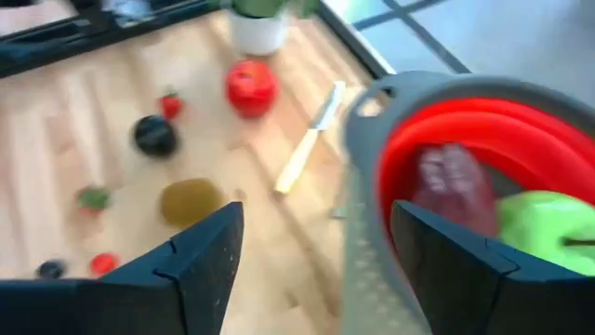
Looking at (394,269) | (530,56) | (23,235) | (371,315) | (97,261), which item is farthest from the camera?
(530,56)

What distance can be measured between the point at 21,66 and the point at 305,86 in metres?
0.463

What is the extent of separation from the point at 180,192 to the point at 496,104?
0.322 metres

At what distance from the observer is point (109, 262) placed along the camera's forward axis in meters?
0.344

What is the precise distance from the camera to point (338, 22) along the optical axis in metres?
0.549

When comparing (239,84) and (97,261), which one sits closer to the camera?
(97,261)

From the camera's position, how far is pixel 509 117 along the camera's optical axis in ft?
0.765

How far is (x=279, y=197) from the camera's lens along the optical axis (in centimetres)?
40.3

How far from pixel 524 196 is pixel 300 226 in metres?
0.243

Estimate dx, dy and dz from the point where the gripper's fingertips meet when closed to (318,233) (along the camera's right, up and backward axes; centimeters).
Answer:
(1.8, -6.7, -27.4)

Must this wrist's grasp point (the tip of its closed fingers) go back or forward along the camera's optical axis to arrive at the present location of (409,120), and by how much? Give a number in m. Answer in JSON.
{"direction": "forward", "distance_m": 0.106}

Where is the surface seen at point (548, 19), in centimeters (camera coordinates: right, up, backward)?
(164.8, 94.7, -195.0)

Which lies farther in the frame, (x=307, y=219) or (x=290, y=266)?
(x=307, y=219)

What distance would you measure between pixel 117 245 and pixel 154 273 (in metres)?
0.371

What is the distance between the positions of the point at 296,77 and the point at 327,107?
0.078 meters

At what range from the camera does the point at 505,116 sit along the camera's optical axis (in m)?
0.233

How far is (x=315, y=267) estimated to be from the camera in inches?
14.30

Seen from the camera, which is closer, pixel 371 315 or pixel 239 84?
pixel 371 315

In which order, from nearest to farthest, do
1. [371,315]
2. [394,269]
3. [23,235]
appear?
[394,269]
[371,315]
[23,235]

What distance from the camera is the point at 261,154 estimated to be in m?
0.434

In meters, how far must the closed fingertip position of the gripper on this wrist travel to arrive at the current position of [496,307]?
0.058

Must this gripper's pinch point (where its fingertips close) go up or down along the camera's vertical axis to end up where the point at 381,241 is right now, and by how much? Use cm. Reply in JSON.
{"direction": "down", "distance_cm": 2.2}

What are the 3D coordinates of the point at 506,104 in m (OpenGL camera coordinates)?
(0.160, 0.046, -0.228)

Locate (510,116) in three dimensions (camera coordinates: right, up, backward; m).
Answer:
(0.167, 0.037, -0.233)

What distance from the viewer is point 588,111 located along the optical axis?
0.210 meters

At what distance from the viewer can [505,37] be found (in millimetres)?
1863

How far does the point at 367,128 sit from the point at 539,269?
14.2cm
